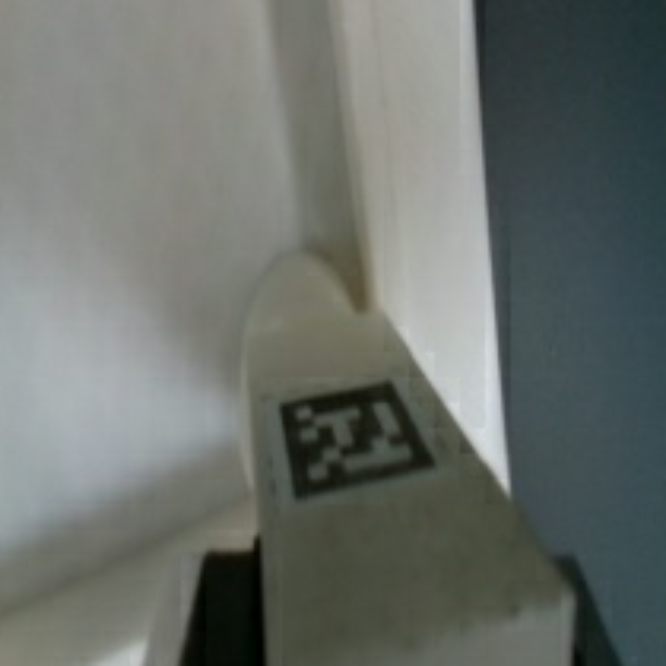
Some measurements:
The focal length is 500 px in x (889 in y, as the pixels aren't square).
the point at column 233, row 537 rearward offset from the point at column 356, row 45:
3.2cm
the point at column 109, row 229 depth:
12.9cm
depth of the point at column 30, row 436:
13.6cm
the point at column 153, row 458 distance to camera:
14.1cm
